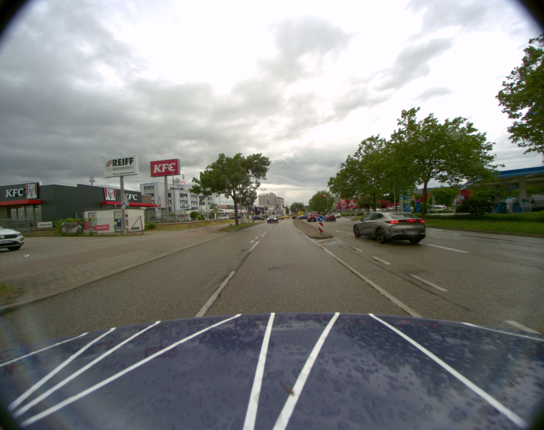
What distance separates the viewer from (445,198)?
61639mm

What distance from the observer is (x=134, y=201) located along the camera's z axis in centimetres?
3363

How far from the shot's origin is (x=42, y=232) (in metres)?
19.1

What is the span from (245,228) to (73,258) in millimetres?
16584

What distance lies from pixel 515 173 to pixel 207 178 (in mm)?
34227

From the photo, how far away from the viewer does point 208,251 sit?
943 centimetres

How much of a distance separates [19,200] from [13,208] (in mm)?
2042

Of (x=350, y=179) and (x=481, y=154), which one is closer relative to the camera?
(x=481, y=154)

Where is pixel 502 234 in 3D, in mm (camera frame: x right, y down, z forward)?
(14142, 1086, 11782)

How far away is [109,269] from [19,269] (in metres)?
2.97

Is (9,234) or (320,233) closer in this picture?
(9,234)

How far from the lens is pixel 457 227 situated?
15.5 metres

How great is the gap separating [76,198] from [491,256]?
3861 centimetres

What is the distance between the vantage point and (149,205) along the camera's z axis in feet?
117

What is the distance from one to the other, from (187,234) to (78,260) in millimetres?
10122

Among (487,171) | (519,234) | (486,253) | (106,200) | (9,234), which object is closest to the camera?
(486,253)

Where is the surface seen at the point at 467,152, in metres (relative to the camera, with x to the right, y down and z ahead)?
(16.20, -5.36, 15.95)

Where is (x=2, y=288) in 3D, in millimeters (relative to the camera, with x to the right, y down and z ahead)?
(-6370, 1670, 4499)

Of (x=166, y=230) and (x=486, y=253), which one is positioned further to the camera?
(x=166, y=230)

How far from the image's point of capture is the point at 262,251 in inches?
350

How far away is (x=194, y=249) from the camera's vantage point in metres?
9.99

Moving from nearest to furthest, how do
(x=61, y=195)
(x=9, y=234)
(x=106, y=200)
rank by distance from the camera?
1. (x=9, y=234)
2. (x=61, y=195)
3. (x=106, y=200)

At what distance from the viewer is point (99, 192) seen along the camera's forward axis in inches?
1104
